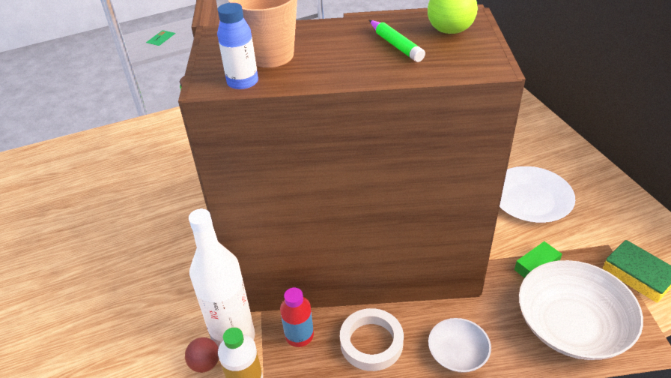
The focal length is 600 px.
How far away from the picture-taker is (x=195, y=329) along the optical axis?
1067 mm

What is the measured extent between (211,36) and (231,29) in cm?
17.5

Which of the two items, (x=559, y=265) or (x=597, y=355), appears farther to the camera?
(x=559, y=265)

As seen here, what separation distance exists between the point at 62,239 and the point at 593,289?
1045 mm

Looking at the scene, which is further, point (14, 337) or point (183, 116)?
point (14, 337)

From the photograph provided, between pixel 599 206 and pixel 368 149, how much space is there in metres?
0.650

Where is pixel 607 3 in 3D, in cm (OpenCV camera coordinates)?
(55.5, -37.8, 122.0)

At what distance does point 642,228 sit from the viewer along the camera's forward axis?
3.921 ft

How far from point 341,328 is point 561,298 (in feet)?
1.318

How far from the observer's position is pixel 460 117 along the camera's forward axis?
31.94 inches

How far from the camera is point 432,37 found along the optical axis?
86.7cm

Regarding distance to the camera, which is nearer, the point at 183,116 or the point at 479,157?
the point at 183,116

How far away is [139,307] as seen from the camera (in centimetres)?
110.8

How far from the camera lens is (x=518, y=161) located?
1358mm

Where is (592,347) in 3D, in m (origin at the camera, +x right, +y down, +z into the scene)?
(0.430, 0.265, 0.999)

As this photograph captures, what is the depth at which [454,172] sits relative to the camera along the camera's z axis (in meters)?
0.879

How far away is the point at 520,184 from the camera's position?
1.297 meters
